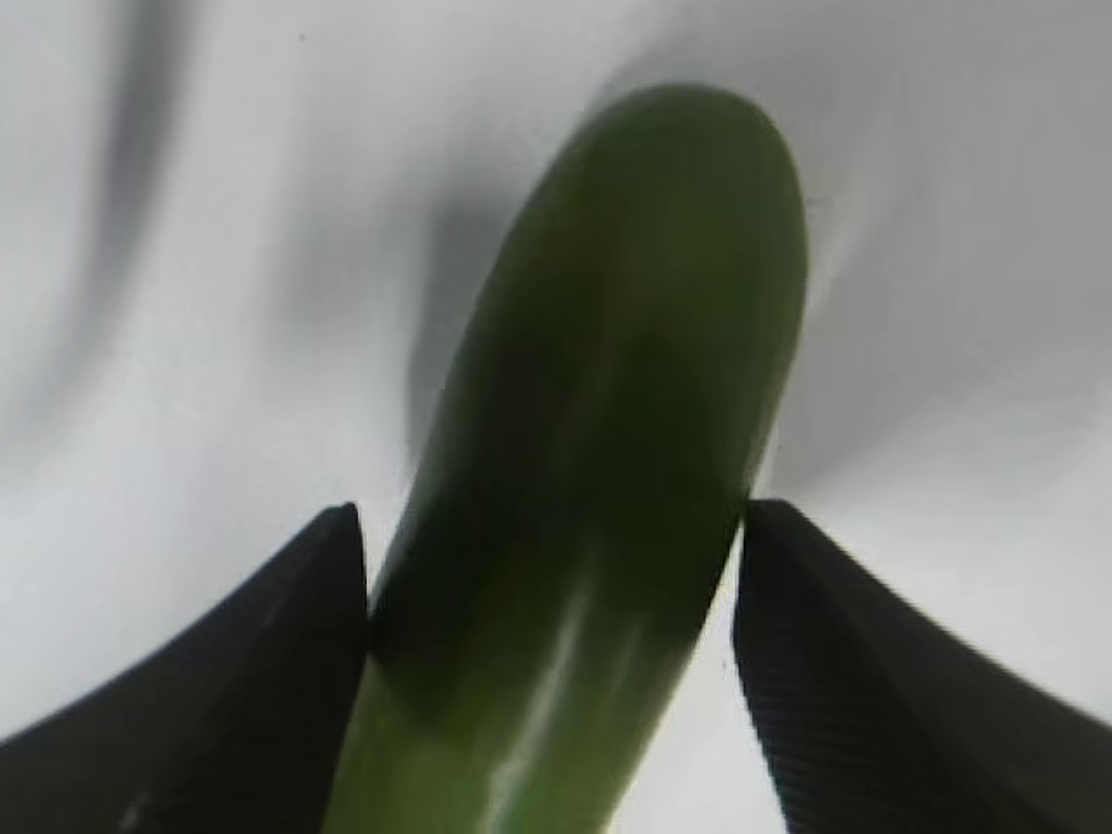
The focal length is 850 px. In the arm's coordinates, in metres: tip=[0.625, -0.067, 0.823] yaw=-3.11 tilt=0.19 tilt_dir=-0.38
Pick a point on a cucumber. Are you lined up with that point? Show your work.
Cucumber: at (608, 435)
Going straight down, the gripper lands at: (551, 564)
Error right in the image ≈ 0.009 m
Error up in the image ≈ 0.023 m
Image right, in the arm's axes = (cos(yaw), sin(yaw)) = (cos(-3.11), sin(-3.11)) = (-1.000, -0.032)
Image up, in the arm's axes = (-sin(yaw), cos(yaw)) = (0.032, -1.000)
Move = error right * image right + error up * image up = 0.009 * (-1.000, -0.032) + 0.023 * (0.032, -1.000) = (-0.008, -0.023) m
New position = tip + move = (0.625, -0.067) + (-0.008, -0.023) = (0.617, -0.090) m
Distance to move = sqrt((-0.008)^2 + (-0.023)^2) = 0.024 m
Lined up (within 0.02 m)? 0.024 >= 0.02, so no
